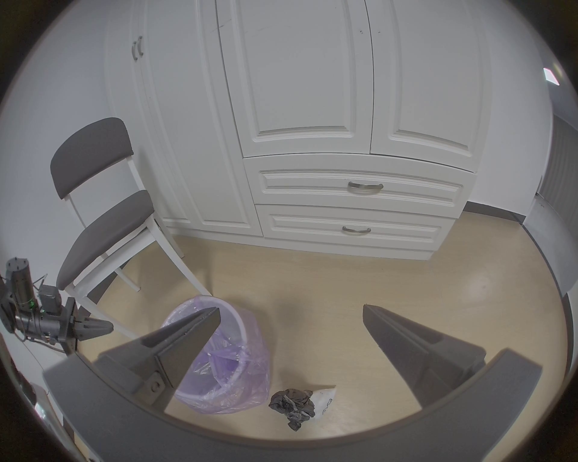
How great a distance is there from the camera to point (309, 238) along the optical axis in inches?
26.23

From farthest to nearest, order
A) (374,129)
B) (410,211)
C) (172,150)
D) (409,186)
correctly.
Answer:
(172,150)
(410,211)
(409,186)
(374,129)

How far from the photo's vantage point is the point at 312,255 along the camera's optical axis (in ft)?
2.349

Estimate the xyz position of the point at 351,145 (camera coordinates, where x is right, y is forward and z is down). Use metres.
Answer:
(0.177, 0.387, -0.240)

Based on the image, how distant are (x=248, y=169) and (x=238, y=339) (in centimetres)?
50.1

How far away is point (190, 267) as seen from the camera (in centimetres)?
72.6

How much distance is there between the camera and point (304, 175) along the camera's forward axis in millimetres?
480

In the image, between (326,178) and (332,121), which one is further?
(326,178)

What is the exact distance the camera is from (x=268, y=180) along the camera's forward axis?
0.521m

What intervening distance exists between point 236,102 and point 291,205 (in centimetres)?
39.0

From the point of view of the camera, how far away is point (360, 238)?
0.595 m

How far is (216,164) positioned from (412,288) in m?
0.909

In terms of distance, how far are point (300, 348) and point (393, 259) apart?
1.785 feet

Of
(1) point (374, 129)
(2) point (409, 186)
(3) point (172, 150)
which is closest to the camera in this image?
(1) point (374, 129)

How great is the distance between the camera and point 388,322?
0.208ft

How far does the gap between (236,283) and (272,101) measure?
2.211 feet

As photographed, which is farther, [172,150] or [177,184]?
[177,184]

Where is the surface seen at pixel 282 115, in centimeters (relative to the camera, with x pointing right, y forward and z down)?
(-1.8, 37.5, -32.6)

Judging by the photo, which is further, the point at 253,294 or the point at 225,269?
the point at 225,269

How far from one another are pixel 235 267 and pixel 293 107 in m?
0.672

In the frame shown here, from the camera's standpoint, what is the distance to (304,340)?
0.441 m

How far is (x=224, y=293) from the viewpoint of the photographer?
0.603m

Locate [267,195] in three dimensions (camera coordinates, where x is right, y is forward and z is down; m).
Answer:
(-0.078, 0.566, -0.131)
